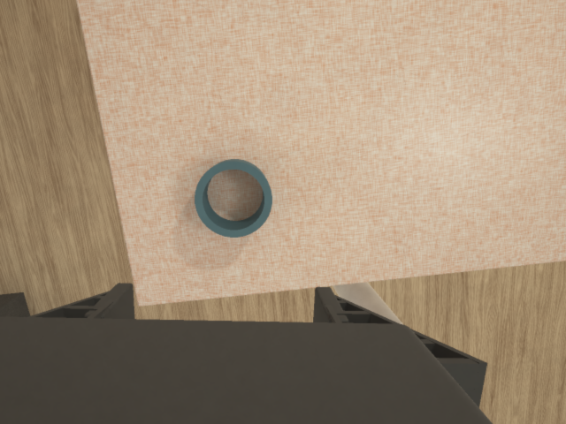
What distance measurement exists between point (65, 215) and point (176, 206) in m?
1.078

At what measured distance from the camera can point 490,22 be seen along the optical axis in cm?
42.0

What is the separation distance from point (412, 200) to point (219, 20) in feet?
1.140

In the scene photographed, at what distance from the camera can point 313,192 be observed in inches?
17.44

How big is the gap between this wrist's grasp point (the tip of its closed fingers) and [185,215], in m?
0.339

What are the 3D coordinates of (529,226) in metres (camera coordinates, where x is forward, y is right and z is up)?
(0.489, 0.354, -0.021)

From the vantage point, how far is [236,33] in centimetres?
38.8

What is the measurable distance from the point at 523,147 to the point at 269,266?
0.386 m

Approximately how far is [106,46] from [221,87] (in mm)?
148

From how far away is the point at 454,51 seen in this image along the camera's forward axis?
0.423 metres

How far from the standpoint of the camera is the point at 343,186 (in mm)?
446

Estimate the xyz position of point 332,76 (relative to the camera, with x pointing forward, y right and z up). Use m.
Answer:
(0.413, 0.063, 0.174)

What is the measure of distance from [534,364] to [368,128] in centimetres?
180.0

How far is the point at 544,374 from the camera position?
1.627 m

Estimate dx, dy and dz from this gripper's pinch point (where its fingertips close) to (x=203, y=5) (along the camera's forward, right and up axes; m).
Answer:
(0.264, -0.075, 0.286)

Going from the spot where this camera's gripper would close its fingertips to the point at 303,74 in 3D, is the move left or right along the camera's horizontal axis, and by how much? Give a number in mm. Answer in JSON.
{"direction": "right", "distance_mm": 47}

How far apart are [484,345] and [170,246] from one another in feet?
5.459

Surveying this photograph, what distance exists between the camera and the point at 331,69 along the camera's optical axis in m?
0.410

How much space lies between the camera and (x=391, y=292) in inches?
56.91

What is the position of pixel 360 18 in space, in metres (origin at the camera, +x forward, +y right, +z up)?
(0.401, 0.095, 0.240)

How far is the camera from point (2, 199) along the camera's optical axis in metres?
1.177
